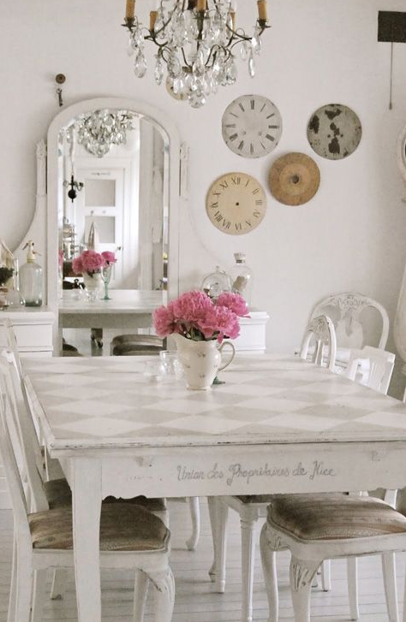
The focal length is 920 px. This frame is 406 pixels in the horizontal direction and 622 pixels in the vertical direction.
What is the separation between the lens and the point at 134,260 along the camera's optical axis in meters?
4.83

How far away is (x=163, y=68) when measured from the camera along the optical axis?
2.89m

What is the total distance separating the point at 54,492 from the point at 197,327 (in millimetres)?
681

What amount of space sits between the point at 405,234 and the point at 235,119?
1.12m

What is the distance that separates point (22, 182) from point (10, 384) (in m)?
2.23

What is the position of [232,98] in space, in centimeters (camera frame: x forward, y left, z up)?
(480, -15, 110)

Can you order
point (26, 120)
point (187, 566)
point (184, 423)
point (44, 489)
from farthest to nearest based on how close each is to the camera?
point (26, 120), point (187, 566), point (44, 489), point (184, 423)

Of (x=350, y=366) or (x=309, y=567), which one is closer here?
(x=309, y=567)

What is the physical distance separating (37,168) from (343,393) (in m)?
2.40

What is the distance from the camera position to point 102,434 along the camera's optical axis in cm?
222

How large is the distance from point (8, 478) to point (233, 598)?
1.15 meters

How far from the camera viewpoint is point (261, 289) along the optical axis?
4.93m

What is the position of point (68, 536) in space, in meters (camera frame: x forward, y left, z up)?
(2.41, 0.35, -0.59)

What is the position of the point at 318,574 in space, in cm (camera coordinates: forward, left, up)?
(346, -44, -100)

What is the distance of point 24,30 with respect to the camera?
4.63 metres

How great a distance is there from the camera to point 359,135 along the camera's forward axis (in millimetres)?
4916

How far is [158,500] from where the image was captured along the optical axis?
2.88m

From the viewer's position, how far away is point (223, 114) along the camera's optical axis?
4.80m

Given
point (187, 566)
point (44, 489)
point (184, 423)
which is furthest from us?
point (187, 566)

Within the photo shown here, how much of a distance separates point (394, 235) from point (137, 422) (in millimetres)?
2985

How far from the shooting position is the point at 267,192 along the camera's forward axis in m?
4.87

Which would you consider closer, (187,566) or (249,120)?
(187,566)

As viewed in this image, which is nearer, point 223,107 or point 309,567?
point 309,567
